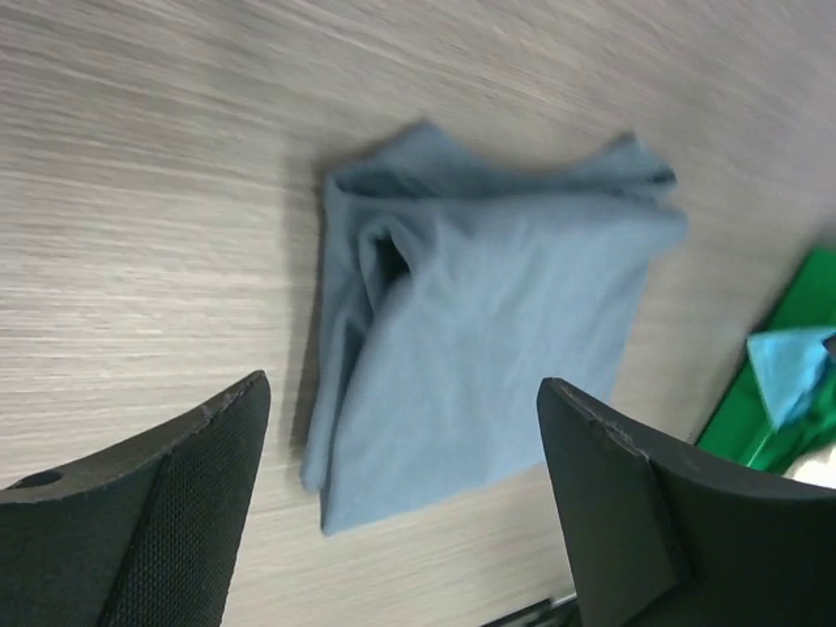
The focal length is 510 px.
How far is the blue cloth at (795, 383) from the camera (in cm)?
52.2
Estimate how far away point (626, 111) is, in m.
0.31
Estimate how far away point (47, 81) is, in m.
0.17
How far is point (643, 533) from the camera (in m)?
0.08
